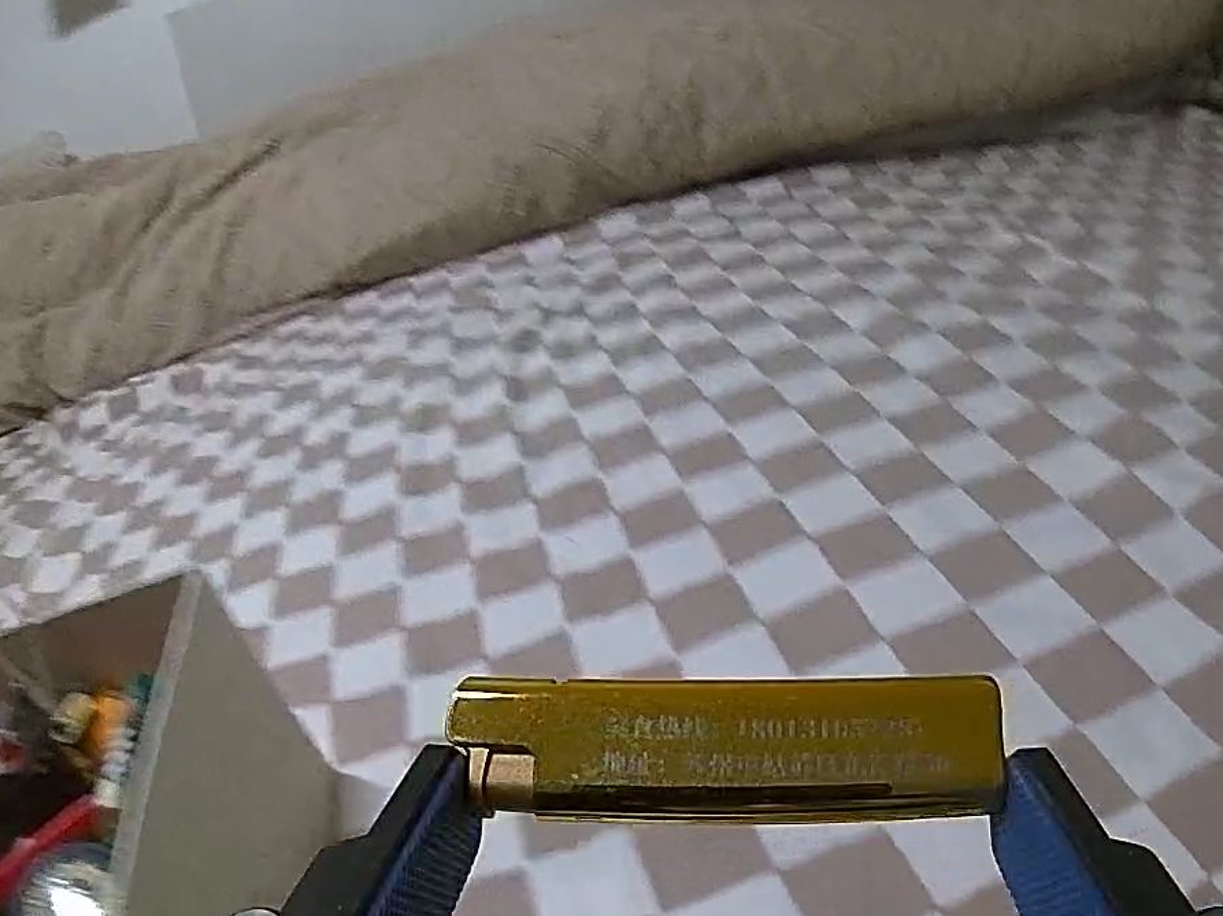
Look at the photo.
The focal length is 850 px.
| the gold lighter width | 2 centimeters. |
| camera depth of the gold lighter | 11 centimeters. |
